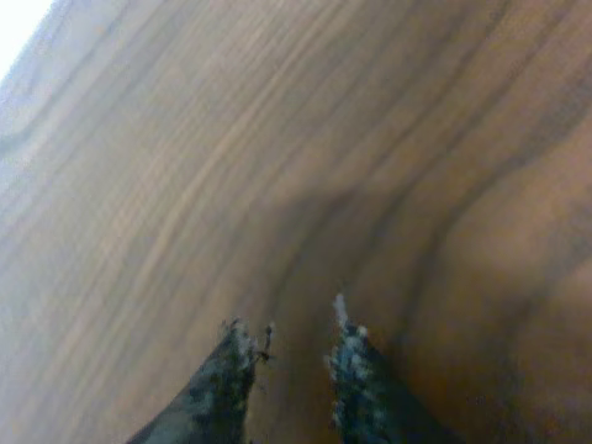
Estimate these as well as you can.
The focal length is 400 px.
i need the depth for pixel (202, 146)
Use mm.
Maybe 146 mm.
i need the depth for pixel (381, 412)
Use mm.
Maybe 63 mm.
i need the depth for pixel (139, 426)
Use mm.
Maybe 126 mm.
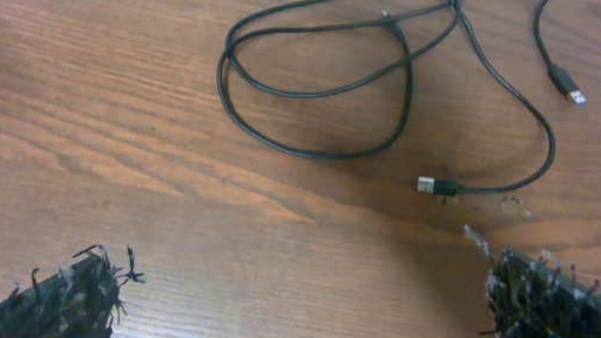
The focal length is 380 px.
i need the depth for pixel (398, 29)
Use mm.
Maybe 360 mm.
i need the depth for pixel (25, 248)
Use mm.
Maybe 274 mm.
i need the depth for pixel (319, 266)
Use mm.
Maybe 296 mm.
